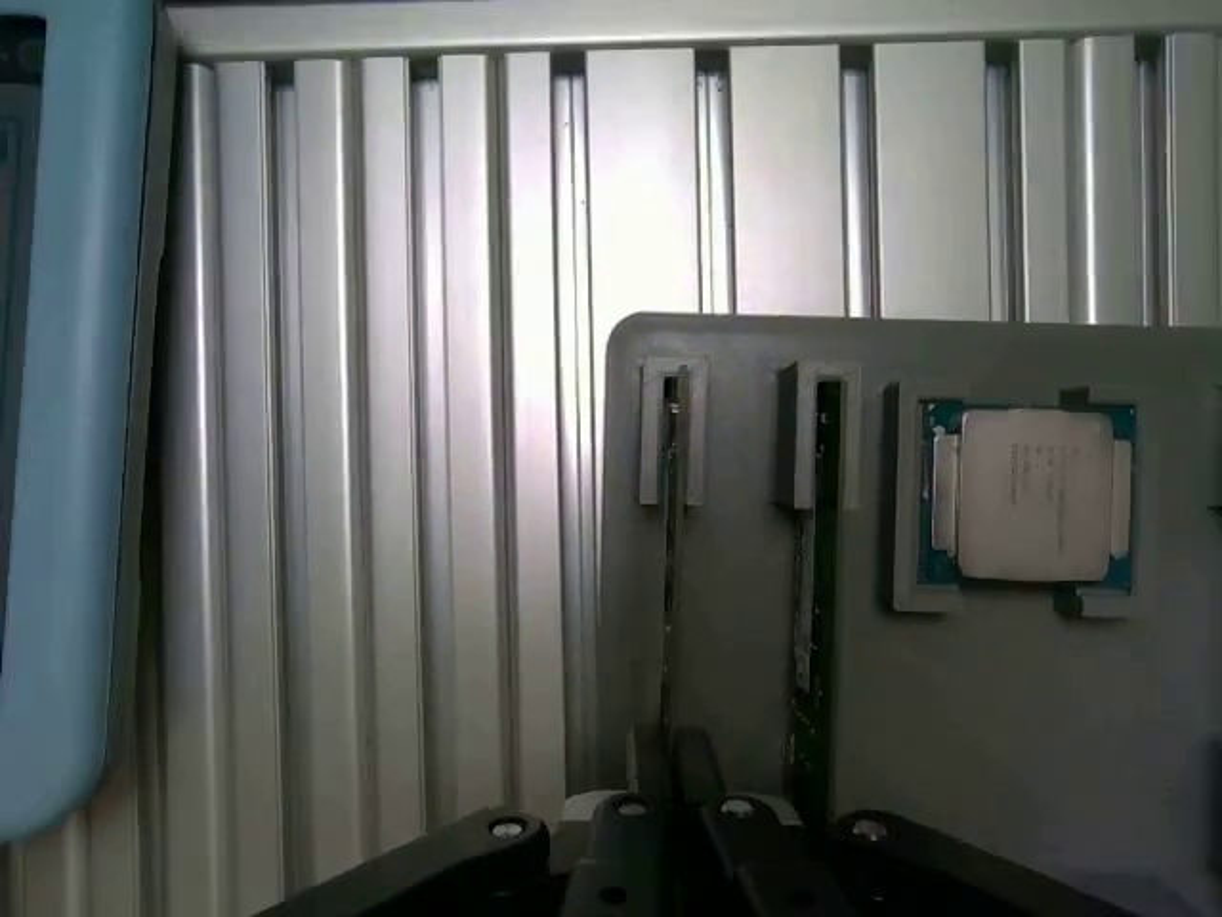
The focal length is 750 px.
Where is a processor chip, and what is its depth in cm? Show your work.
Location: (1033, 493)
Endpoints: (1036, 582), (1042, 410)
Apparent span = √((1042 − 1036)² + (582 − 410)²) = 172 px
True span ≈ 4.2 cm
Depth = focal length × true span ÷ apparent span = 750 × 4.2 ÷ 172 = 18.3 cm
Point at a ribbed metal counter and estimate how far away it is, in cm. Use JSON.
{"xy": [422, 478], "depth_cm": 21.0}
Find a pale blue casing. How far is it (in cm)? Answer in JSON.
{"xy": [69, 423], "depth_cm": 17.2}
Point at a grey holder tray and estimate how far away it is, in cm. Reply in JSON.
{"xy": [743, 669], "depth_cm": 19.8}
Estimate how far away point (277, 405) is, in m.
0.210
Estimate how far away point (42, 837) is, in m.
0.209
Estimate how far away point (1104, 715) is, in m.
0.197
